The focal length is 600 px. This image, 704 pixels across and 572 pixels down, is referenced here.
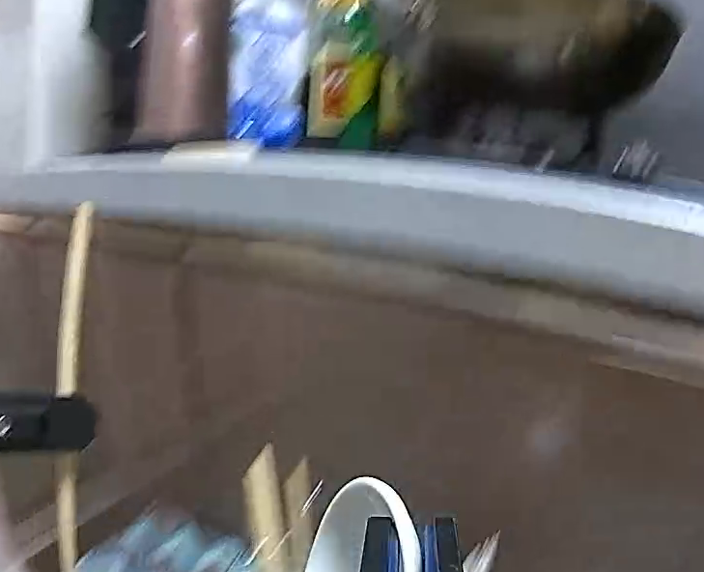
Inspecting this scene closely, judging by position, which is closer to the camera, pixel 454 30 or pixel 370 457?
pixel 370 457

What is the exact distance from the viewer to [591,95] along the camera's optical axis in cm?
52.0

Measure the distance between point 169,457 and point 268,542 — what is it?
254 mm

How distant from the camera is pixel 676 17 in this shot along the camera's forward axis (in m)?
0.454

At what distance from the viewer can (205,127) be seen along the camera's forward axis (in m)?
0.563

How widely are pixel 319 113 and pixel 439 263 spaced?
45.6 cm

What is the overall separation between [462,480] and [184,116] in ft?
1.351

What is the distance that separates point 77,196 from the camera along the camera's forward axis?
500 millimetres

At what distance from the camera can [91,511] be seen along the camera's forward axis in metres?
0.643

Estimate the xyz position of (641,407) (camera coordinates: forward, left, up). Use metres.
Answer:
(0.296, -0.160, -0.064)

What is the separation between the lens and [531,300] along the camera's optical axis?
1.043 ft

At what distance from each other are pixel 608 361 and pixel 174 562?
15.79 inches

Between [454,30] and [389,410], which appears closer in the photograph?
[389,410]

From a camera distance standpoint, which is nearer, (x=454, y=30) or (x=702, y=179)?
(x=454, y=30)

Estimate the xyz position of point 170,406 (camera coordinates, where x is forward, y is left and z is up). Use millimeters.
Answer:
(504, 163, -102)

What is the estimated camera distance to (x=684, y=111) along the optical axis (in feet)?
2.375

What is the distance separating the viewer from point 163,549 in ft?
1.602
